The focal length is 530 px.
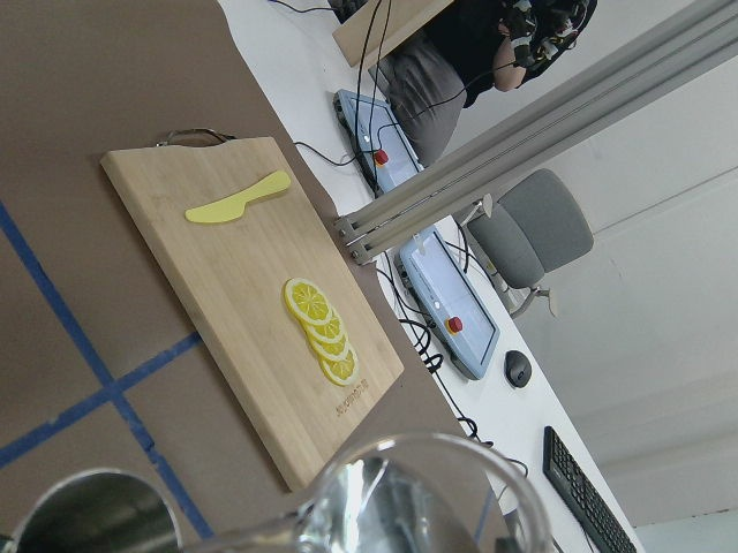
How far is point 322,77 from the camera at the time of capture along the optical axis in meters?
1.122

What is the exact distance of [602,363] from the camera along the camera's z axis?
103.26 inches

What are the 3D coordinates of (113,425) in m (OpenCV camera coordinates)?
(-0.178, 0.105, 0.369)

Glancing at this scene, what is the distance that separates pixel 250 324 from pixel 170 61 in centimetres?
31.5

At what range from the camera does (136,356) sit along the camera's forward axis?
15.91 inches

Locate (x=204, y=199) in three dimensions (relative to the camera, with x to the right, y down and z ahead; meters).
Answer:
(-0.157, -0.071, 0.507)

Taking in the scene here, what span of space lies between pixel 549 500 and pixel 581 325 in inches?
64.48

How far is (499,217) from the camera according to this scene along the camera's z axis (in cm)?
228.1

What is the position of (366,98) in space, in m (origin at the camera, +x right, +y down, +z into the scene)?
(-0.010, -0.389, 1.176)

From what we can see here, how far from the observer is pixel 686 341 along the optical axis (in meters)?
2.434

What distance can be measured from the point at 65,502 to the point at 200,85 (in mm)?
556

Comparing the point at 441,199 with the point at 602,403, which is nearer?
the point at 441,199

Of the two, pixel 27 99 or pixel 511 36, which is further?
pixel 511 36

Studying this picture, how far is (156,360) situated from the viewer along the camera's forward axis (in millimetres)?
416

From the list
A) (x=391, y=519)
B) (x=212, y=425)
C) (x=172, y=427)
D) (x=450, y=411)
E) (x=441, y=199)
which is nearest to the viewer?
(x=391, y=519)

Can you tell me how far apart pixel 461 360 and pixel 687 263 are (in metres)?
1.792

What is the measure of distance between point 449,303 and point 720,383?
2037mm

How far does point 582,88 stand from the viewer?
1.751 feet

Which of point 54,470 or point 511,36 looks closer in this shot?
point 54,470

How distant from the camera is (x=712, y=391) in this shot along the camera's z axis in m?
2.461

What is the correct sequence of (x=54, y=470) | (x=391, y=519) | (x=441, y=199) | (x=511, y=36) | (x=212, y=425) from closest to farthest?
(x=391, y=519) → (x=54, y=470) → (x=212, y=425) → (x=441, y=199) → (x=511, y=36)

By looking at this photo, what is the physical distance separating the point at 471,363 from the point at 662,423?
1902mm

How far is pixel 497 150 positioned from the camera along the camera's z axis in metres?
0.584
